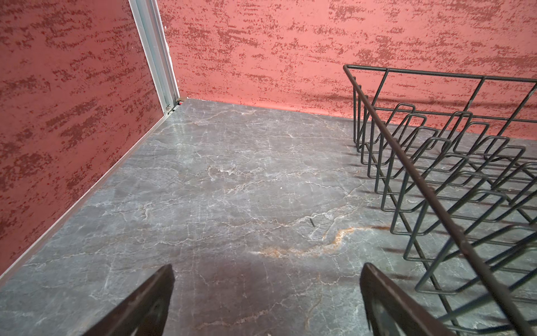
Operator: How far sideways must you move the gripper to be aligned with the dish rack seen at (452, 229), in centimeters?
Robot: 9.7 cm right.
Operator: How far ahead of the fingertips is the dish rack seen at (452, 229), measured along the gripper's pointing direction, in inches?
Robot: About 0.4 in.
